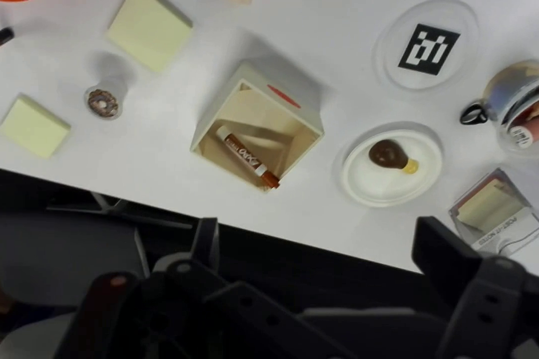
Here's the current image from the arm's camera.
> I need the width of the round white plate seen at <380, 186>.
Approximately 0.151 meters.
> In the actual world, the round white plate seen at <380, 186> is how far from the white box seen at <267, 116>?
Approximately 0.231 meters.
